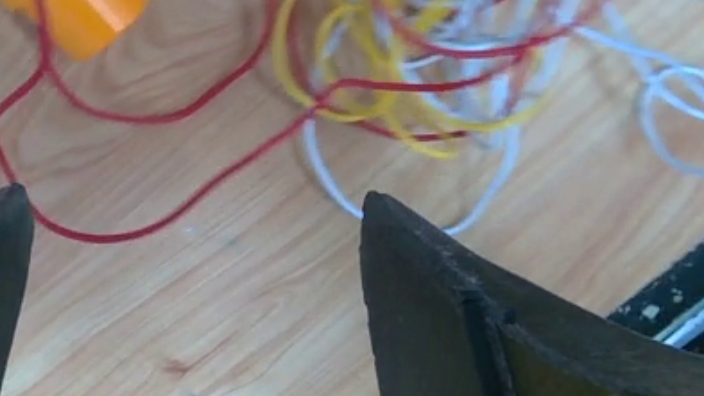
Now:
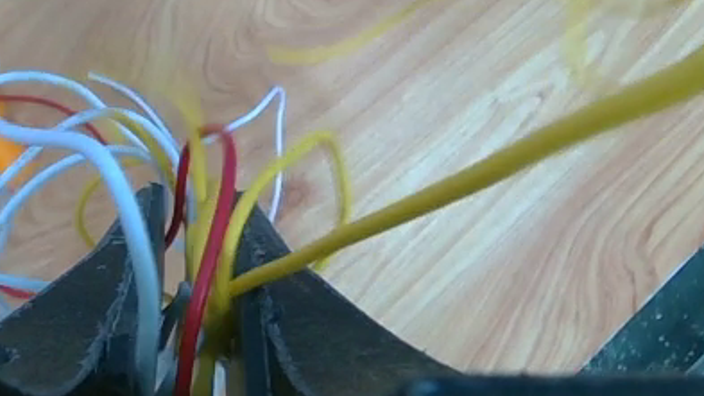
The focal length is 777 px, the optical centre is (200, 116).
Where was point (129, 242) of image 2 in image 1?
on the gripper
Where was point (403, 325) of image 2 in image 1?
[560, 170]
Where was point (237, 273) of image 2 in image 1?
on the gripper
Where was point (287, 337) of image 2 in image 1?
on the gripper
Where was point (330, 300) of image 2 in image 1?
on the gripper
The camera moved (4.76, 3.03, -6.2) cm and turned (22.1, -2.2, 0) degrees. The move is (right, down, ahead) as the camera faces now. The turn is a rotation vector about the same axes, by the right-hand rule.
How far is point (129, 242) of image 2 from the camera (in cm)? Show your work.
Same point in image 1: it moves with the camera, so can't triangulate
Estimated depth ≈ 11.2 cm
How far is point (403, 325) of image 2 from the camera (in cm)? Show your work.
Same point in image 1: (560, 170)
Lens distortion: small
Without the rotation = (560, 170) rotated by (-22.1, 2.2, 0) degrees = (640, 501)
Shift in x = 640 − 403 = 237 px
Pixels from centre = 640 − 200 = 440 px
Depth = (focal length × move right − pixels from centre × move ahead) ÷ shift = (777 × 4.76 − 440 × (-6.2)) ÷ 237 = (3698.52 − (-2728)) ÷ 237 = 6426.52 ÷ 237 = 27.1 cm
